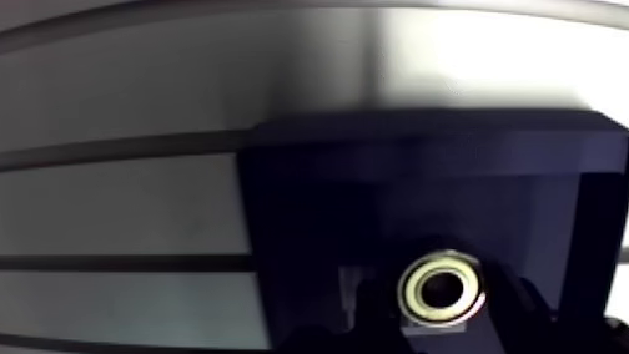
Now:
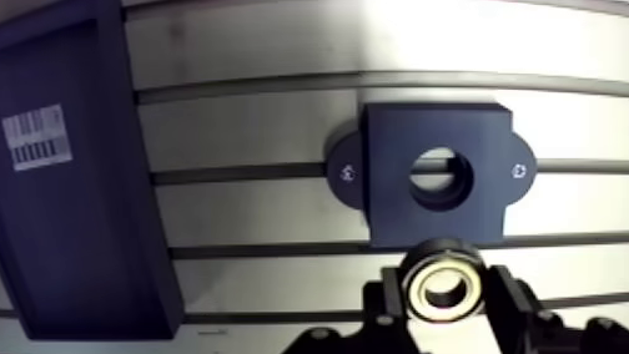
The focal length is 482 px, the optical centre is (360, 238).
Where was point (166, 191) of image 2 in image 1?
out of view
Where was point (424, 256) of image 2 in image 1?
moved
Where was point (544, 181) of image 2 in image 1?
out of view
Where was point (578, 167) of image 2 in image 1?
out of view
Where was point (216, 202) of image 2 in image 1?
out of view
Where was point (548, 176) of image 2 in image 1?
out of view
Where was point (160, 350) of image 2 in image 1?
out of view
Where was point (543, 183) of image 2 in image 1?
out of view
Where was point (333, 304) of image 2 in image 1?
out of view
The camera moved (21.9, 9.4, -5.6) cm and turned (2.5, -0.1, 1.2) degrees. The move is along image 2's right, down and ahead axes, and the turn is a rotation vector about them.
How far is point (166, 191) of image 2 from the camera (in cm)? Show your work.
Match in image 1: out of view, so can't triangulate
Depth by eye ≈ 26.9 cm
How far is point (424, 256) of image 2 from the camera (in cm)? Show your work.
Match in image 1: it moved, so can't triangulate
Depth by eye ≈ 17.1 cm
